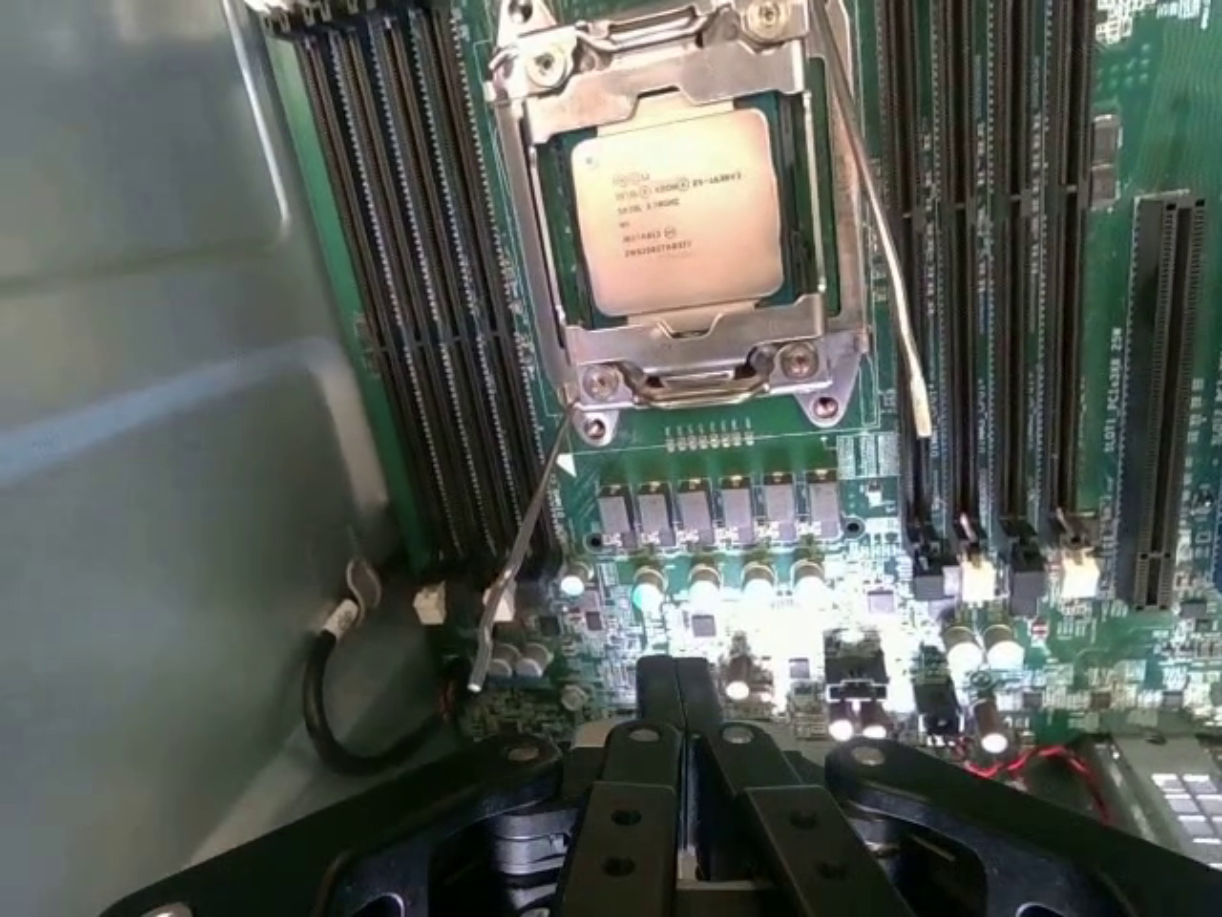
> What's the grasp width for the seated cpu?
My estimate is 4.3 centimetres.
> What's the camera depth reading for the green board?
Depth: 18.2 centimetres.
